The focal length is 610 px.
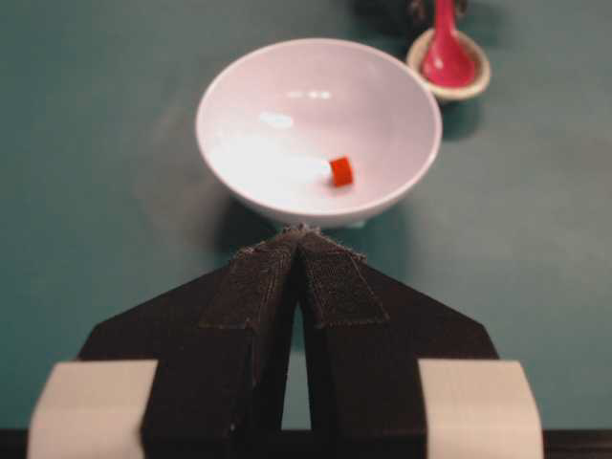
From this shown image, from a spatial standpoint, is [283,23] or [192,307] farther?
[283,23]

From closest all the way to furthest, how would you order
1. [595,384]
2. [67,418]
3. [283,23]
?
1. [67,418]
2. [595,384]
3. [283,23]

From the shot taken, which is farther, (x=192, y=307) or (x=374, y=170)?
(x=374, y=170)

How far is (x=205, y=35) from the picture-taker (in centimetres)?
52.6

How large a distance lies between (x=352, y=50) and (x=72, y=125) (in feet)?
0.723

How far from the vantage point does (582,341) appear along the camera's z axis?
14.26 inches

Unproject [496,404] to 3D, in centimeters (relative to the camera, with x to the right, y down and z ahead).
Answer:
(2.3, 2.0, 6.9)

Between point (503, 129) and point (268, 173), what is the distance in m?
0.187

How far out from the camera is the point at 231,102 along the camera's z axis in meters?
0.397

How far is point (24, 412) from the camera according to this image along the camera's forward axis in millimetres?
338

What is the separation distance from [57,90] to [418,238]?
308 mm

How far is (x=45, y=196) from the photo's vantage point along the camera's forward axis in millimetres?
426

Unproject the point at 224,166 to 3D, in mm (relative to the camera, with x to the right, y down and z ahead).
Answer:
(-43, -36, 373)

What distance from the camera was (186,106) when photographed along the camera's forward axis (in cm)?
47.6

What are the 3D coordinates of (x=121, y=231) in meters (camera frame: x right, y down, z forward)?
(-0.116, 0.004, 0.409)

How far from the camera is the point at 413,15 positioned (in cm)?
52.8

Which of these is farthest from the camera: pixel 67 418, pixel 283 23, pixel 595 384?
pixel 283 23

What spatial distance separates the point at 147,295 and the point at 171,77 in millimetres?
201

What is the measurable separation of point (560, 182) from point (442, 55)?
13.5 cm

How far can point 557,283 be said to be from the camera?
1.262 ft

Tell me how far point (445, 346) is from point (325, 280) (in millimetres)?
29

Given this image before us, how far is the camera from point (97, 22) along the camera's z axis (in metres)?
0.538
